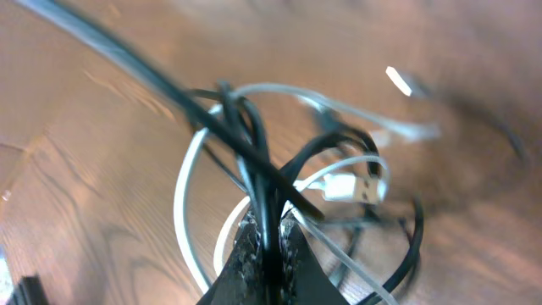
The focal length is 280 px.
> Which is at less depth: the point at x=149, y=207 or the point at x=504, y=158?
the point at x=504, y=158
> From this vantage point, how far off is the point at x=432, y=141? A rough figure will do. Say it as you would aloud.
two hundred fifty-three millimetres
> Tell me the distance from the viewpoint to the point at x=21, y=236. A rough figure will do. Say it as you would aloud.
six hundred thirteen millimetres
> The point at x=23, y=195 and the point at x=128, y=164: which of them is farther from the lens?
the point at x=23, y=195
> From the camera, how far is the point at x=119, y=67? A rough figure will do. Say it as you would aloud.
six hundred forty-two millimetres
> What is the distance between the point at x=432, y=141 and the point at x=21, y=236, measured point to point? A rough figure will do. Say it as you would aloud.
eight hundred eighteen millimetres
